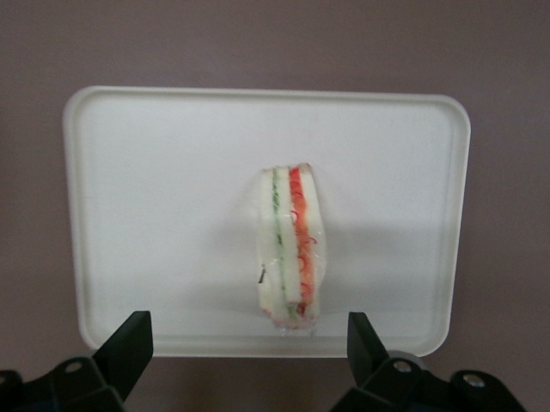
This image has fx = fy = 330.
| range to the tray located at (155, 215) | 33 cm |
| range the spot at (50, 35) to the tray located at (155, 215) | 19 cm |
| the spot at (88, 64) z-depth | 31 cm |
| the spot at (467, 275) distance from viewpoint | 35 cm |
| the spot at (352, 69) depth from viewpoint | 32 cm |
